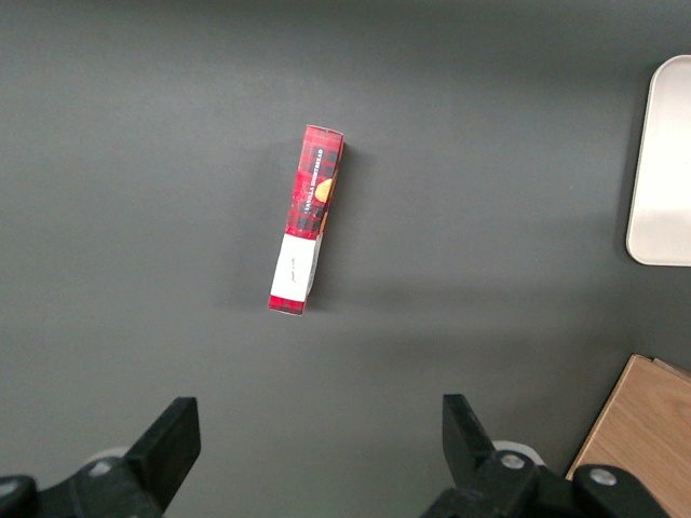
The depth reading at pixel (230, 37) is 20 in.
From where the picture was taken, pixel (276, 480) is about 24 in away.
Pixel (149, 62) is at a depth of 20 in.
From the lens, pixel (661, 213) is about 22 in away.
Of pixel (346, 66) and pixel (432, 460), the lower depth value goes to pixel (346, 66).
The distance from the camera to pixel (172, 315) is 22 in.
